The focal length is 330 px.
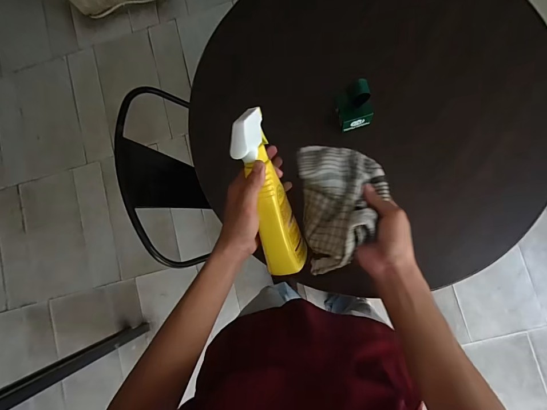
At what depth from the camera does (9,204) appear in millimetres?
1542

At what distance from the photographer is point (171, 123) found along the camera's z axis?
4.996ft

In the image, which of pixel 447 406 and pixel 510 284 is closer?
pixel 447 406

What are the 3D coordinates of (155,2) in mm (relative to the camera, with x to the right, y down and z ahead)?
(-572, -981, 1581)

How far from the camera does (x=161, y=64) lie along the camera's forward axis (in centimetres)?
156.9

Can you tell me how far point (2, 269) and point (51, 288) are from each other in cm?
25.4

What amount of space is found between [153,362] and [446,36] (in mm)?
778

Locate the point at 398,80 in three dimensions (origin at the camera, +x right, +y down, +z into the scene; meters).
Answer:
(0.261, -0.260, 0.682)

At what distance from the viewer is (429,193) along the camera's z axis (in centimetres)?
65.7

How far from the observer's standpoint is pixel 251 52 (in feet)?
2.301

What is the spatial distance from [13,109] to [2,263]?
75.5 cm

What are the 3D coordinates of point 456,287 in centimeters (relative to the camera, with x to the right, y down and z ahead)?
(73.8, 33.4, 132.0)

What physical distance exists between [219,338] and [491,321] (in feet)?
3.950

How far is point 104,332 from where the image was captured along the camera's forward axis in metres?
1.452

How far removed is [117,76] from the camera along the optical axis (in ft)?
5.160

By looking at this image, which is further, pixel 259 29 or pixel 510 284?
pixel 510 284

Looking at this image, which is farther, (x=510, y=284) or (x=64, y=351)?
(x=64, y=351)

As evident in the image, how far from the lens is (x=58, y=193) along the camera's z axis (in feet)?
5.077

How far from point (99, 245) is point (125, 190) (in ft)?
3.224

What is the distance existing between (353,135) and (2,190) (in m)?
1.692

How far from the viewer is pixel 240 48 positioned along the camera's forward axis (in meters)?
0.701

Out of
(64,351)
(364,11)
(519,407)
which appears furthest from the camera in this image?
(64,351)

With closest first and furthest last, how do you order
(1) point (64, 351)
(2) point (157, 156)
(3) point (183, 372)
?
(3) point (183, 372)
(2) point (157, 156)
(1) point (64, 351)
